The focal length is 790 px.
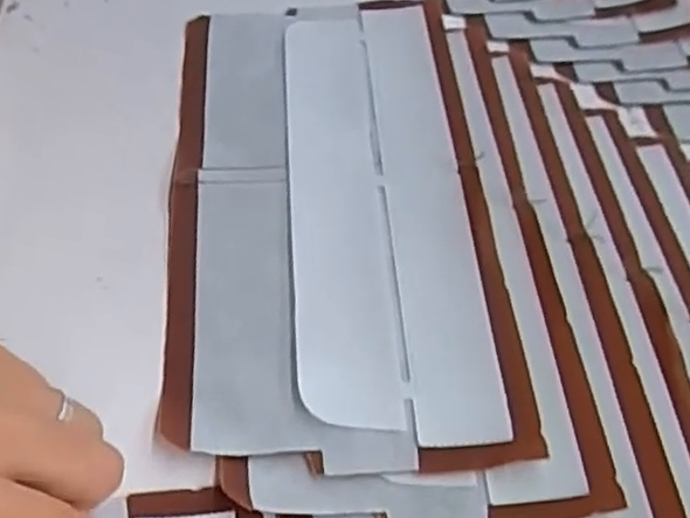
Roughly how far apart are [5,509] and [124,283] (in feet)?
1.996

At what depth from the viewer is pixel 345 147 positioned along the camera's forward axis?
0.342 metres

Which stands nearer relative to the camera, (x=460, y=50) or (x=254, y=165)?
(x=254, y=165)

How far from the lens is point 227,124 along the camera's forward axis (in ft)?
1.118

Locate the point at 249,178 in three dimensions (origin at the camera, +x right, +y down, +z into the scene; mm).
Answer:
(-39, -33, 325)

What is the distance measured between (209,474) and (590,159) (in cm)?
20.2

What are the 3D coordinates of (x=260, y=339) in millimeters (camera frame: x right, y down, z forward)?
(-30, 29, 282)

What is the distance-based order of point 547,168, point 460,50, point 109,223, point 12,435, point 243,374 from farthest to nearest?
point 109,223, point 460,50, point 547,168, point 243,374, point 12,435

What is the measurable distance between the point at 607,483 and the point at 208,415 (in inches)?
5.17

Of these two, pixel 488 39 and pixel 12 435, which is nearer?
pixel 12 435

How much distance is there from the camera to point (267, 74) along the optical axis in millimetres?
364

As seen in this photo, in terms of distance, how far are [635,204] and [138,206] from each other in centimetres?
54.7

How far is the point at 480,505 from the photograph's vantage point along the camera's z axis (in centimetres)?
24.9

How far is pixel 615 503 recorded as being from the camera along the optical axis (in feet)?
0.797

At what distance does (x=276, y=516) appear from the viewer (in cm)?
24.4

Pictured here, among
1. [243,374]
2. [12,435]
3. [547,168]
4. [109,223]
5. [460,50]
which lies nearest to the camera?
[12,435]

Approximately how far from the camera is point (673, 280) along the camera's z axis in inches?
11.65

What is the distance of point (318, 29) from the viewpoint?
1.254 ft

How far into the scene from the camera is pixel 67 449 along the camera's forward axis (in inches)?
8.63

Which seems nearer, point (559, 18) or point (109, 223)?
point (559, 18)

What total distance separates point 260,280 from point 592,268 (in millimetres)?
125

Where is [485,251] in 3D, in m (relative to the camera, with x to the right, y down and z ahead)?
(0.054, -0.003, 0.303)

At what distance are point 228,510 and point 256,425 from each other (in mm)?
29
